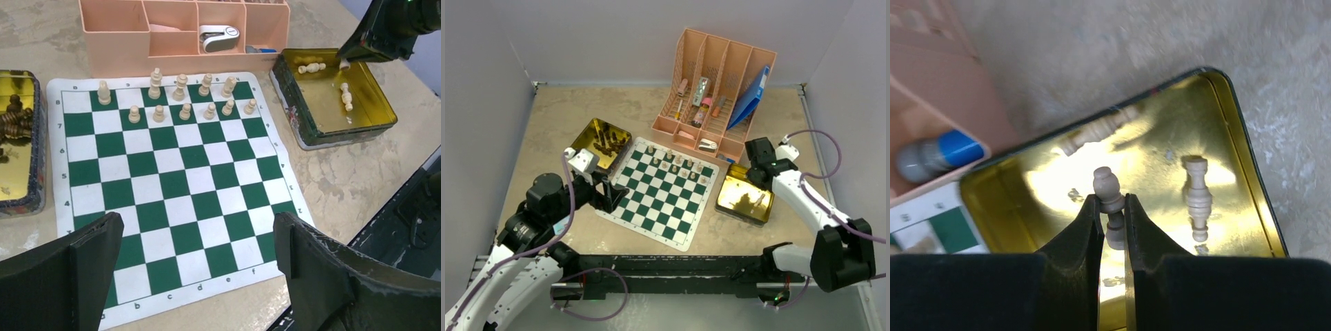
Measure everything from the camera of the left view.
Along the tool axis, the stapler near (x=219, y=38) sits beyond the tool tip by thirty-nine centimetres.
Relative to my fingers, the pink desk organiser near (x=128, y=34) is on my left.
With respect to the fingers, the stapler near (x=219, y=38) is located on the right.
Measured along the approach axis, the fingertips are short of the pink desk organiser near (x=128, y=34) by thirty-one centimetres.
